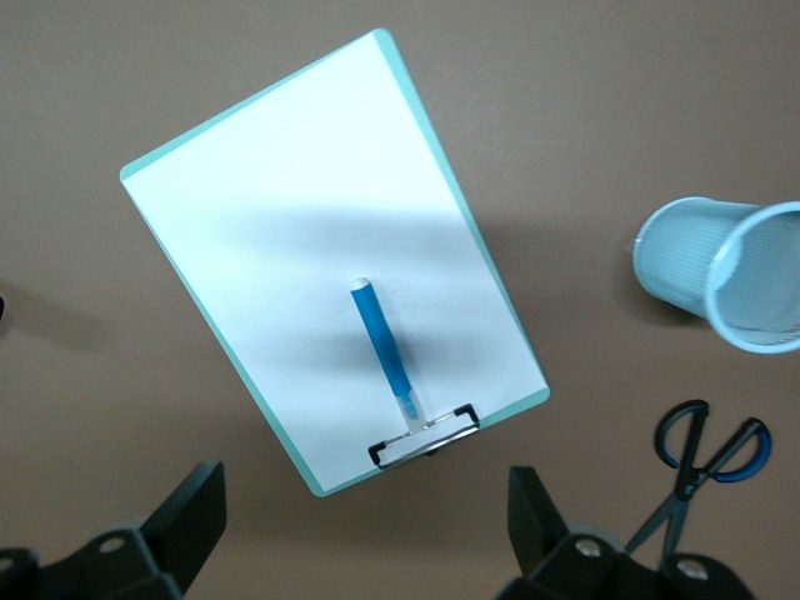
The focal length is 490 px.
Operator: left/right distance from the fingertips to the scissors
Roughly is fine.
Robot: 10 in right
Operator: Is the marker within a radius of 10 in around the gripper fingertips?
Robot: yes
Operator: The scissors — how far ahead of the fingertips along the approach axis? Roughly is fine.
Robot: 9 in
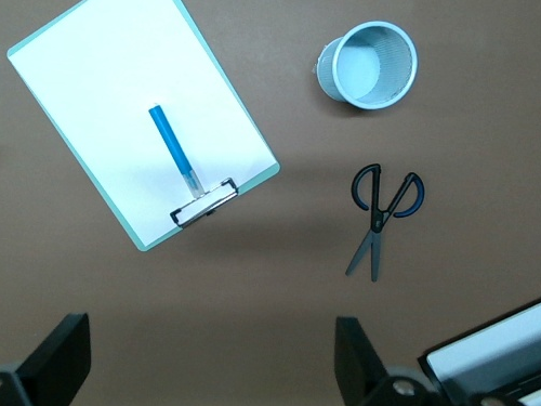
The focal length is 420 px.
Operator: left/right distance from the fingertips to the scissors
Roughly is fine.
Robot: 8 in right
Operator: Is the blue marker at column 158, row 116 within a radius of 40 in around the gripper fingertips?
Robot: yes
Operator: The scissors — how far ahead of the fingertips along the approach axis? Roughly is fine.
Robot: 16 in
